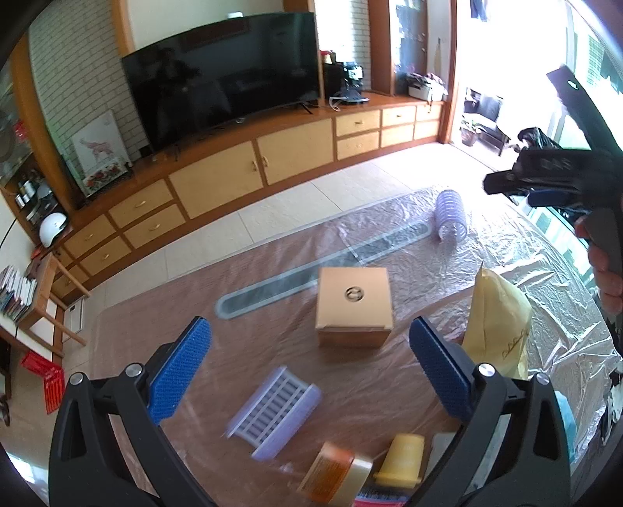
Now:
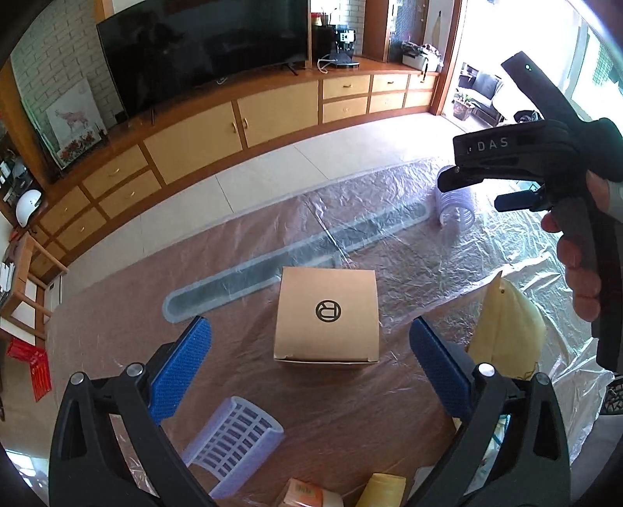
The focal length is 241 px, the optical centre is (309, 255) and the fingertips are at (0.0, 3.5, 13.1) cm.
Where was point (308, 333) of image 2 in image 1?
[340, 310]
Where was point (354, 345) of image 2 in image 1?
[374, 317]
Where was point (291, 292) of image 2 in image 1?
[326, 284]
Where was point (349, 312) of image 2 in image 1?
[370, 295]
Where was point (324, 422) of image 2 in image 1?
[352, 392]
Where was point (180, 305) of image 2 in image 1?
[231, 306]
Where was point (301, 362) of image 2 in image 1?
[336, 331]
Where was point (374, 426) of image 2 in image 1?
[394, 396]
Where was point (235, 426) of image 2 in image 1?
[279, 397]
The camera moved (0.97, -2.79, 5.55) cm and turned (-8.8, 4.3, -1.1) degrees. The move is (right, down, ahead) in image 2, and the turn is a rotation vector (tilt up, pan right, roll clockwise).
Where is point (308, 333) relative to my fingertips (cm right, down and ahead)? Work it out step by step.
Match in image 1: (340, 310)
Lens distortion: small
Without the rotation = (340, 310) rotated by (8.8, -4.3, 1.1) degrees = (321, 272)
Shift in y = 272 - 333 = -61 px
Pixels from centre = 272 - 255 = 17 px
Depth = (focal length × move down - pixels from centre × move ahead) / shift = (241 × (-2.79) - 17 × 5.55) / (-61) = (-672.39 - 94.35) / (-61) = -766.74 / (-61) = 12.6 cm
Right of the camera = (x - centre x) × depth / focal length = (308 - 309) × 12.6 / 241 = -0.1 cm
Down from the camera = (y - centre y) × depth / focal length = (333 - 255) × 12.6 / 241 = 4.1 cm
Offset = (right, down, depth) - fingertips = (-0.1, 4.1, 12.6) - (0.0, 3.5, 13.1) = (-0.1, 0.6, -0.5) cm
Between the fingers? yes
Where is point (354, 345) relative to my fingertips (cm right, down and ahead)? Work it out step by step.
Match in image 1: (374, 317)
Lens distortion: small
Without the rotation = (374, 317) rotated by (8.8, -4.3, 1.1) degrees = (353, 279)
Shift in y = 279 - 345 = -66 px
Pixels from centre = 279 - 255 = 24 px
Depth = (focal length × move down - pixels from centre × move ahead) / shift = (241 × (-2.79) - 24 × 5.55) / (-66) = (-672.39 - 133.2) / (-66) = -805.59 / (-66) = 12.2 cm
Right of the camera ≈ 2.4 cm
Down from the camera ≈ 4.8 cm
Offset = (right, down, depth) - fingertips = (2.4, 4.8, 12.2) - (0.0, 3.5, 13.1) = (2.4, 1.3, -0.9) cm
Between the fingers? maybe
